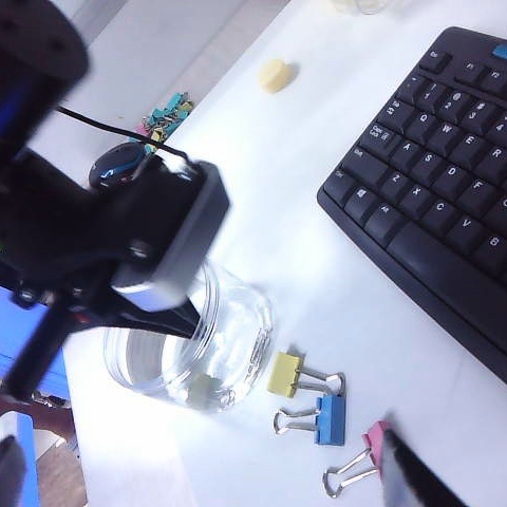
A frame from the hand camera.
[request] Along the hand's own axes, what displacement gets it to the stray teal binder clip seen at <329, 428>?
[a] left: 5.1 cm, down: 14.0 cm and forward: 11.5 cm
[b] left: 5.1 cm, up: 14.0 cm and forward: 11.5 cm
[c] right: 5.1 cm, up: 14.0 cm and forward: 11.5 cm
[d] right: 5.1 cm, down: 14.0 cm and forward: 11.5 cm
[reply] d
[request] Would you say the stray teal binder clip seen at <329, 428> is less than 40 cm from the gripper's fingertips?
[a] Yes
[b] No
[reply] a
